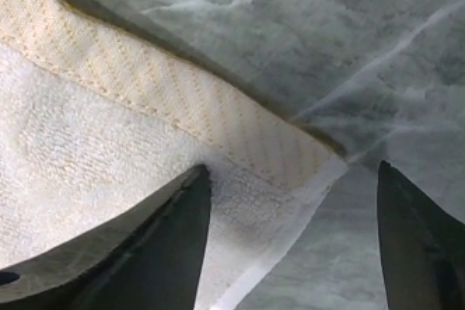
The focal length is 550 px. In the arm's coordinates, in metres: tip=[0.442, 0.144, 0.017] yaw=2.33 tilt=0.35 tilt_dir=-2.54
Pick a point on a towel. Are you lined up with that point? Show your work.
Towel: at (14, 119)
Going straight down, the gripper lands at: (291, 170)
Offset right in the picture ≈ -0.068 m
Offset up in the picture ≈ 0.021 m
Picture right, in the arm's axes = (cos(yaw), sin(yaw)) = (cos(2.33), sin(2.33)) = (-0.688, 0.725)
Picture up, in the arm's axes = (-sin(yaw), cos(yaw)) = (-0.725, -0.688)
Move = offset right × picture right + offset up × picture up = -0.068 × (-0.688, 0.725) + 0.021 × (-0.725, -0.688) = (0.032, -0.064) m
New position = tip + move = (0.442, 0.144) + (0.032, -0.064) = (0.474, 0.080) m
Length of the move = √(0.032² + (-0.064)²) = 0.072 m
Lined up (within 0.02 m)? 0.072 ≥ 0.02, so no
